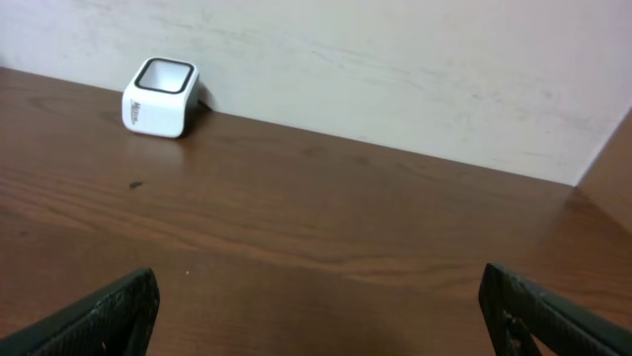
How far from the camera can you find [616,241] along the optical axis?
1.617ft

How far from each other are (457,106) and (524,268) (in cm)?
30.6

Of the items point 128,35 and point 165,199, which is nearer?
point 165,199

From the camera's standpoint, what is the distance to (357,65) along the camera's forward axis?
554mm

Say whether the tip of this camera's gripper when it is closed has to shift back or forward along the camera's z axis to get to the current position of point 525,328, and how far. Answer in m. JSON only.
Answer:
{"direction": "back", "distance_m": 0.019}

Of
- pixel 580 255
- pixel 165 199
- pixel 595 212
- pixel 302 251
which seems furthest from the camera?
pixel 595 212

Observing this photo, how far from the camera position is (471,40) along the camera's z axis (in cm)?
52.5

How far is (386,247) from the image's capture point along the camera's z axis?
1.222 ft

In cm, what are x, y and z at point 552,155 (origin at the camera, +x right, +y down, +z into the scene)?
(46.7, -4.1, 61.9)

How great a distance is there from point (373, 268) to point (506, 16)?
0.46m

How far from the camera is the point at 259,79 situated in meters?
0.57

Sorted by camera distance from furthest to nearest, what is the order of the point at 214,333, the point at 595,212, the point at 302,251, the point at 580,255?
the point at 595,212, the point at 580,255, the point at 302,251, the point at 214,333

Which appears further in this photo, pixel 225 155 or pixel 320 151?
pixel 320 151

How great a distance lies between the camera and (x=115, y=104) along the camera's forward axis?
0.55 meters

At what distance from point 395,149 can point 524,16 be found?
0.29 meters

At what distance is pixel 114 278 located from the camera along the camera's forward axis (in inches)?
10.56

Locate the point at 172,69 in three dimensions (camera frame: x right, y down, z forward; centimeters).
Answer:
(-22.5, -17.1, 50.9)

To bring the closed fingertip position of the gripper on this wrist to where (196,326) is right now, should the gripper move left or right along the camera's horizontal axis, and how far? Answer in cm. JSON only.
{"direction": "left", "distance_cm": 9.1}

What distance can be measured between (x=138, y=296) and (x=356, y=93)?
0.54 m

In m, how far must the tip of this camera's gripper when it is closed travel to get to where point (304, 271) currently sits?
0.23

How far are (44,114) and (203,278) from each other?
40.2cm

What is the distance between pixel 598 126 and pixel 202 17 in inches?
28.91

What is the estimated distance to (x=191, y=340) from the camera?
0.24 m

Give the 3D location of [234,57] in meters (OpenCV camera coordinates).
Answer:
(-0.137, -0.207, 0.558)

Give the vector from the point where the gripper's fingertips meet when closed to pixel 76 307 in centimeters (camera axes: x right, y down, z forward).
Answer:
(-5.2, -0.6, -2.5)

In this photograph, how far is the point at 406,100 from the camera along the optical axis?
1.900 ft

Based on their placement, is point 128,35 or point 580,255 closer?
point 580,255
